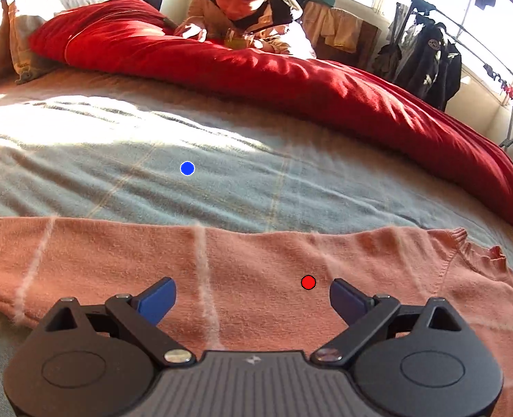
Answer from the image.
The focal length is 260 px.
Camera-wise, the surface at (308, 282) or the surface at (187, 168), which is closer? the surface at (308, 282)
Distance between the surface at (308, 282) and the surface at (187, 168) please 18.2 cm
